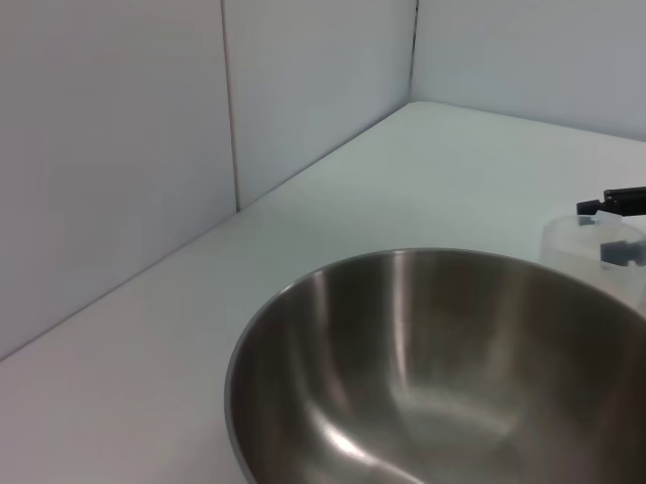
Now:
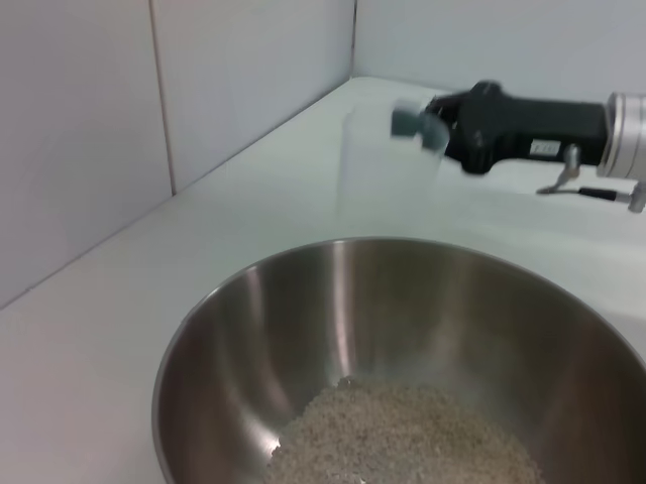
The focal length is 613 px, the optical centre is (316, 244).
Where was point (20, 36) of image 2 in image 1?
[114, 60]
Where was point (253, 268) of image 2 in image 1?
[320, 272]
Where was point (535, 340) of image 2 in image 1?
[591, 351]
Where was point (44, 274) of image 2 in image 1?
[123, 278]
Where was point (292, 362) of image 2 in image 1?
[352, 364]
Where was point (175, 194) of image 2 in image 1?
[239, 210]
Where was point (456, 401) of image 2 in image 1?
[512, 410]
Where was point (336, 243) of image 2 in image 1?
[396, 253]
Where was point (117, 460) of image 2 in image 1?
[189, 447]
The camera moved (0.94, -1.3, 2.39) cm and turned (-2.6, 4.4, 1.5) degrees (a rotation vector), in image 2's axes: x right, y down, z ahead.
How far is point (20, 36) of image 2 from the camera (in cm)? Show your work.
Same point in image 1: (114, 60)
Lens distortion: small
With the camera's turn undone = (114, 60) rotated by (2.6, -4.4, -1.5) degrees = (51, 30)
Shift in x = 51 - 20 = 31 px
Pixels from centre = 51 - 316 = -265 px
Depth = (focal length · move right - pixels from centre · move ahead) / shift = (613 · 0.94 - (-265) · 2.39) / 31 = (576.22 - (-633.35)) / 31 = 1209.57 / 31 = 39.0 cm
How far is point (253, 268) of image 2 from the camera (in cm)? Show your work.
Same point in image 1: (320, 272)
Lens distortion: small
With the camera's turn undone = (320, 272) rotated by (2.6, -4.4, -1.5) degrees = (273, 245)
Shift in y = 245 - 268 = -23 px
Pixels from centre = 245 - 244 = 1 px
Depth = (focal length · move down - pixels from centre · move ahead) / shift = (613 · (-1.3) - 1 · 2.39) / (-23) = (-796.9 - 2.39) / (-23) = -799.29 / (-23) = 34.8 cm
